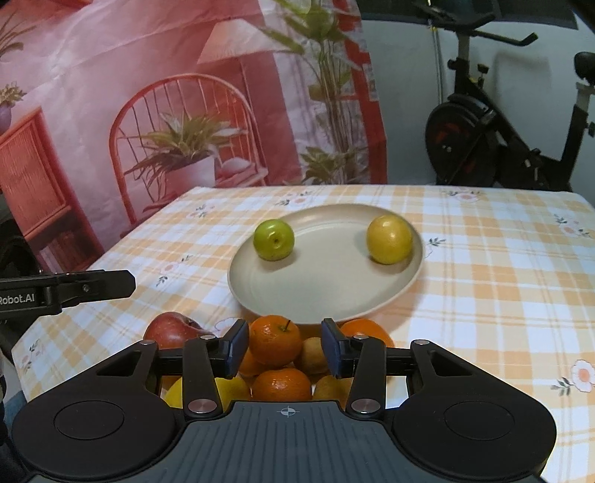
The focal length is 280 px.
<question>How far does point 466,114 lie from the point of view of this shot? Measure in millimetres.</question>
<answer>~885 mm.</answer>
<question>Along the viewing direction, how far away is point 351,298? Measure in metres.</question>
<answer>~0.238 m.</answer>
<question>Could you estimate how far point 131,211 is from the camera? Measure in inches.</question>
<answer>~26.1 in.</answer>
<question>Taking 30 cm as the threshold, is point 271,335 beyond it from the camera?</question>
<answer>No.</answer>
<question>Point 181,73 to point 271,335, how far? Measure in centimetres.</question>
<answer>~71.5 cm.</answer>
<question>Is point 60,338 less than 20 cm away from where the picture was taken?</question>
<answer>No.</answer>
